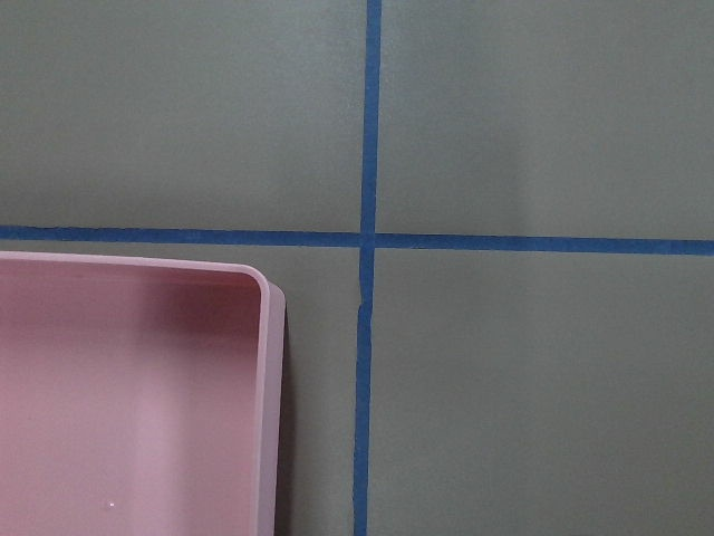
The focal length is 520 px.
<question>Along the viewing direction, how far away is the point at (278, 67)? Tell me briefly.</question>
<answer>Estimated at 14.3in.</answer>
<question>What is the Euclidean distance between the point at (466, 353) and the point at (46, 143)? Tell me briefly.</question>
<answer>Approximately 13.0in.</answer>
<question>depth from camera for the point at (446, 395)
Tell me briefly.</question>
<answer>Roughly 13.9in from the viewpoint.</answer>
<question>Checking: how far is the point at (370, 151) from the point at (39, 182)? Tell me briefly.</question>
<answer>Roughly 9.3in.</answer>
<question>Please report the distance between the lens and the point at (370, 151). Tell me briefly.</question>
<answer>Roughly 14.1in from the viewpoint.</answer>
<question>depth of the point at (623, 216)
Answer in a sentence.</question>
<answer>It's roughly 13.9in from the lens.</answer>
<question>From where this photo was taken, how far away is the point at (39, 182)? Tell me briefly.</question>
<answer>Maybe 14.4in.</answer>
